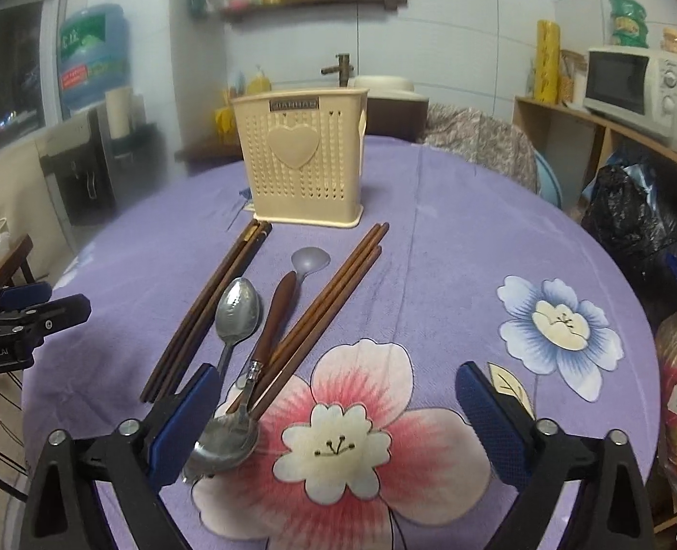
the wooden-handled spoon at (x=277, y=317) / the spot at pixel (x=537, y=154) distance: 1103 mm
the purple flowered tablecloth at (x=457, y=269) z-depth: 272 mm
distance camera to the steel spoon at (x=238, y=313): 211 mm
the cream perforated utensil holder at (x=303, y=156) distance from viewpoint: 295 mm
the spot at pixel (x=280, y=207) z distance from camera: 344 mm
range offset the spot at pixel (x=564, y=244) behind the wooden-handled spoon at (x=277, y=317): 96 mm
